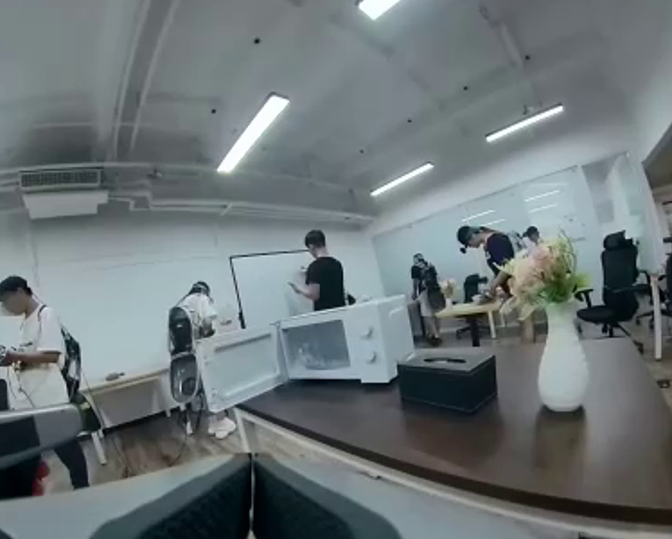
[request] Estimate depth: the microwave located at [349, 344]. Answer in a sentence.
[reply] From where the picture was taken, the microwave located at [349, 344] is about 0.90 m away.
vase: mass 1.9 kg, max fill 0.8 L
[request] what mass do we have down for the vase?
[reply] 1.9 kg
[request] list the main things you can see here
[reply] A microwave with its door open, a black tissue box, a vase of flowers, tables, office chairs, a whiteboard, ceiling lights and several people.
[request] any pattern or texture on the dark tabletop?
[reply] It looks smooth and dark brown with a slight sheen.
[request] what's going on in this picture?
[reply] It's a wide-angle view of an office or lab room where several people are standing and working behind a table with household items on it.
[request] I want to know how far point [135, 105] is from the camera. Answer in a sentence.
[reply] The image puts point [135, 105] at a depth of 2.31 m.
